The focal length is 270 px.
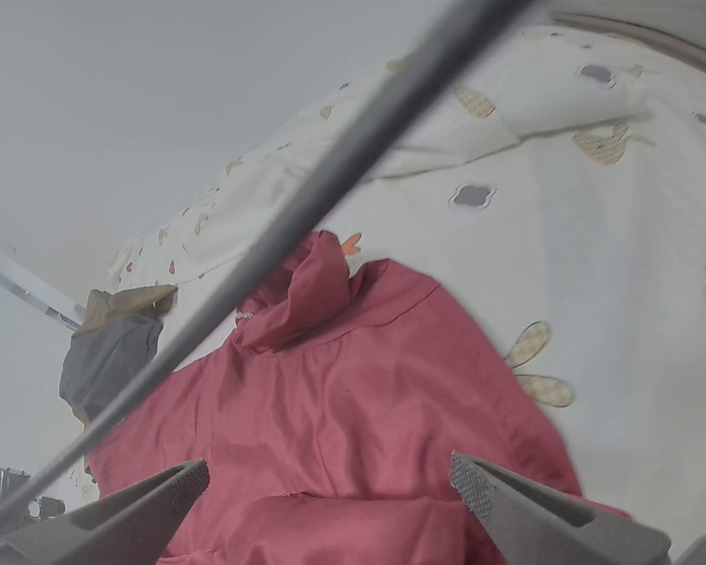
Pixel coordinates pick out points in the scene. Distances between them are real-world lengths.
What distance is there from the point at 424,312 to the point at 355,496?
0.127 m

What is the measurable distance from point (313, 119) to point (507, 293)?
0.618 metres

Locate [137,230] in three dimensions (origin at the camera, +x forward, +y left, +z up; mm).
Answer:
(1073, 1008, 285)

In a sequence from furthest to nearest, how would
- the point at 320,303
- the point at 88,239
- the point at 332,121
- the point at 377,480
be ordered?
the point at 88,239 → the point at 332,121 → the point at 320,303 → the point at 377,480

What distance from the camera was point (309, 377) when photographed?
204 millimetres

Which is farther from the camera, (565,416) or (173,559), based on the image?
(173,559)

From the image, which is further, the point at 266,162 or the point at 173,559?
the point at 266,162

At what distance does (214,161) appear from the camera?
34.65 inches

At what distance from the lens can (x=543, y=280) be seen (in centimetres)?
16.8

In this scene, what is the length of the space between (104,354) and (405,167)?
632 mm

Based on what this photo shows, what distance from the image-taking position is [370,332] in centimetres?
19.4

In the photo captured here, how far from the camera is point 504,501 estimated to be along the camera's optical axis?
0.178 feet

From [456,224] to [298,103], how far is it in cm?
76.4

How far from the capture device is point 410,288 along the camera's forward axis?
0.208 m

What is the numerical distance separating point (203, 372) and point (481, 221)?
33.6 cm

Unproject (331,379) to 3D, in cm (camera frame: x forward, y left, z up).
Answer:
(18.7, 1.5, -6.9)

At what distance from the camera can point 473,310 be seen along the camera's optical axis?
0.182m

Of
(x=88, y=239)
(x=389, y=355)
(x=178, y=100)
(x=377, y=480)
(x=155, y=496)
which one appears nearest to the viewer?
(x=155, y=496)

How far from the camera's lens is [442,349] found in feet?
0.528

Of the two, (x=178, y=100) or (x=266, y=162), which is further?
(x=178, y=100)

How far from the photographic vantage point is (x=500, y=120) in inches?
9.73

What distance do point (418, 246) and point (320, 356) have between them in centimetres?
13.3

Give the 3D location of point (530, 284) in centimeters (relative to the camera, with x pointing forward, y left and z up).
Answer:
(17.1, -12.2, 0.2)
